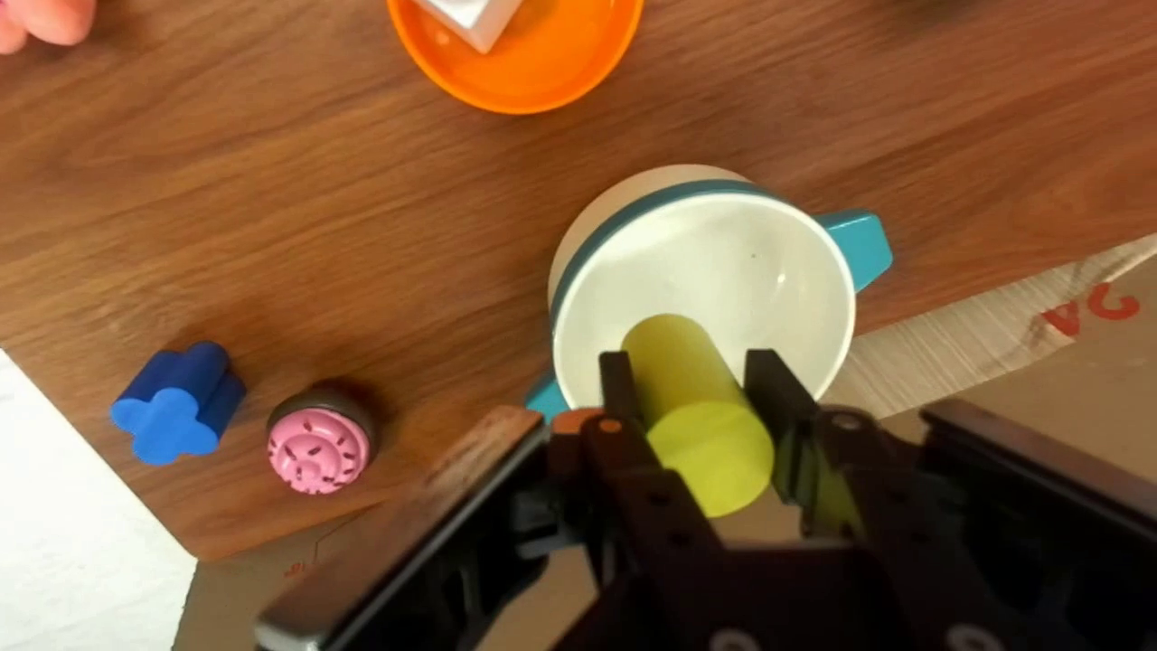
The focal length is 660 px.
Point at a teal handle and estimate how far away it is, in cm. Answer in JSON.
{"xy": [853, 227], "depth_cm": 25.6}
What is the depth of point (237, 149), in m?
0.274
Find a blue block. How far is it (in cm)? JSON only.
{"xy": [174, 408], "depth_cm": 27.9}
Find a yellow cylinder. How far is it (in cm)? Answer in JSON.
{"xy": [709, 437], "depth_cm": 12.4}
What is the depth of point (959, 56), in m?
0.289
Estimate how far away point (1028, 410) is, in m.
0.320
